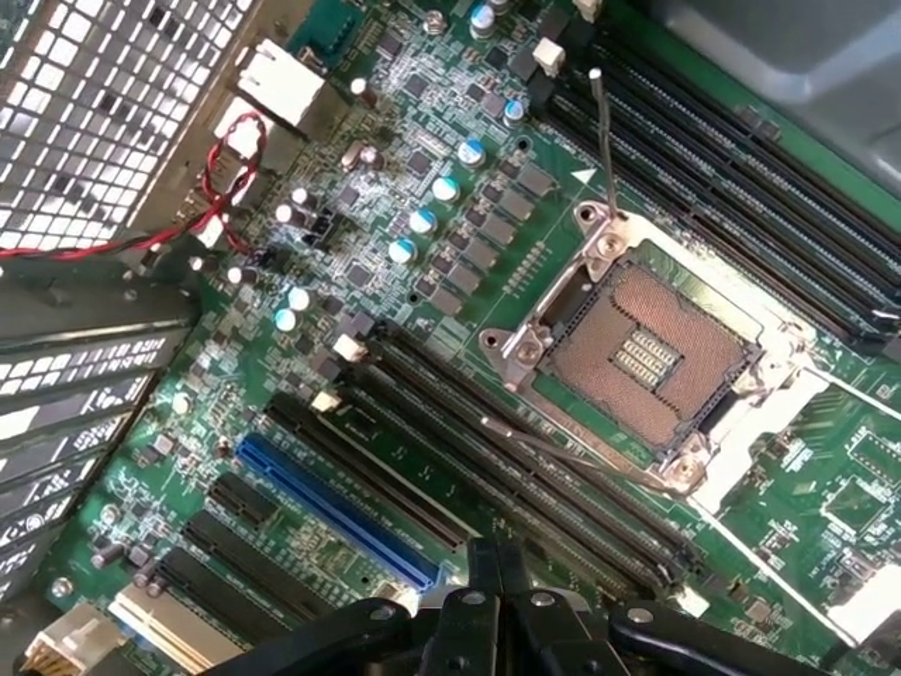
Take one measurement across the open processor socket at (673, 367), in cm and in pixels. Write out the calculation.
Real size: about 8.8 cm
Opposite edges: (553, 280), (763, 433)
Apparent size = sqrt((763 - 553)^2 + (433 - 280)^2) = 260 px
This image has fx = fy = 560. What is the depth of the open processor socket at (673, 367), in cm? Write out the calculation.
Distance = focal length * real size / apparent size = 560 * 8.8 / 260 = 19.0 cm
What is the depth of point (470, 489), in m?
0.203
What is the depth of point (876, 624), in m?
0.151
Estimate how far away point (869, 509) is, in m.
0.197
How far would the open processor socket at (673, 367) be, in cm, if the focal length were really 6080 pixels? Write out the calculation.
Distance = focal length * real size / apparent size = 6080 * 8.8 / 260 = 205.8 cm
